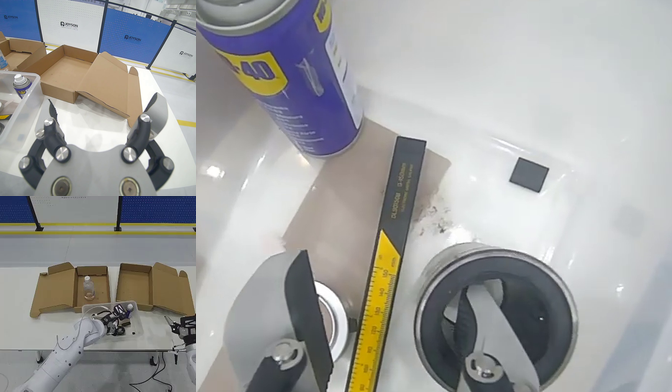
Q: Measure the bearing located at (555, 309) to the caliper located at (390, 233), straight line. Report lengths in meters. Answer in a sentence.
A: distance from the bearing located at (555, 309) to the caliper located at (390, 233) is roughly 0.092 m
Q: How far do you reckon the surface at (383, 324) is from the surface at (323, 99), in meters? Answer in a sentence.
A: The estimated distance from the surface at (323, 99) to the surface at (383, 324) is 0.107 m.
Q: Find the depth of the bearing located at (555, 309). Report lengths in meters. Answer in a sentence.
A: The depth at the bearing located at (555, 309) is 0.113 m.
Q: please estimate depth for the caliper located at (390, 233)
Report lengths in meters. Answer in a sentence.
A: Along the camera's viewing axis, the caliper located at (390, 233) is 0.178 m out.
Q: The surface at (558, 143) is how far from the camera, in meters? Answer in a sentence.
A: The surface at (558, 143) appears at a camera distance of 0.203 m.
